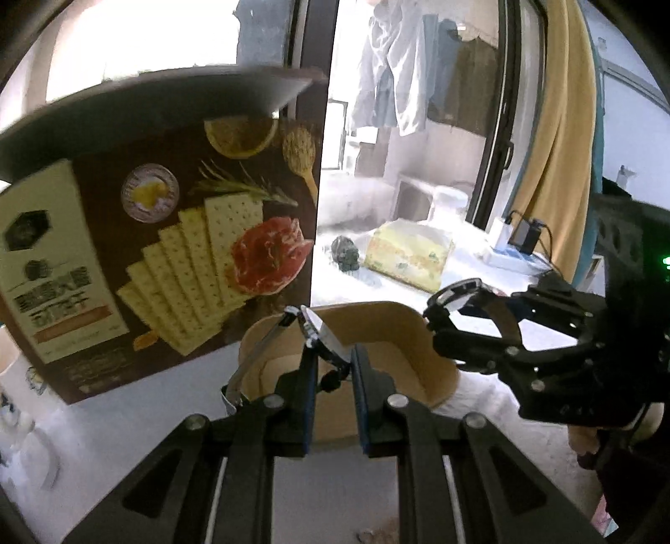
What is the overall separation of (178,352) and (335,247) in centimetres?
26.5

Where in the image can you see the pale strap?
[251, 360]

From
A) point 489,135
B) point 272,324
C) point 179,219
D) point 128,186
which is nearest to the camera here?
point 128,186

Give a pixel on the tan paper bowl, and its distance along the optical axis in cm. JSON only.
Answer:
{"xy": [402, 331], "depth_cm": 24.9}

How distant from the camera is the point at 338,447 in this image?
6.68 inches

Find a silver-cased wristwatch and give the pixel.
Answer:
[320, 337]

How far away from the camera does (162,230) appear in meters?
0.15

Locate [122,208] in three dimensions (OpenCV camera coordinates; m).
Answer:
(-0.135, -0.049, 0.120)

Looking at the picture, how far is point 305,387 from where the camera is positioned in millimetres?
88

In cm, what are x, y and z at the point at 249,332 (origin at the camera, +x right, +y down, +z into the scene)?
(-6.5, 3.8, 19.6)

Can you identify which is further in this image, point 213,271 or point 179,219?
point 213,271

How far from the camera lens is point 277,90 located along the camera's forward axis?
146 mm

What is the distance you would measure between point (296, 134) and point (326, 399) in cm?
21.9

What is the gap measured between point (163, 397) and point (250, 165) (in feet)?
0.71

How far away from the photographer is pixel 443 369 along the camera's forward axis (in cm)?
19.9

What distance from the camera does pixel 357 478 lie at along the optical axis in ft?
0.51

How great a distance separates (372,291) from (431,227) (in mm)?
127

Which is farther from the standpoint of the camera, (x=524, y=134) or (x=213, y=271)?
(x=524, y=134)

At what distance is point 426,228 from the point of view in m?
0.35

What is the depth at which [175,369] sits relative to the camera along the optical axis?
8.36 inches
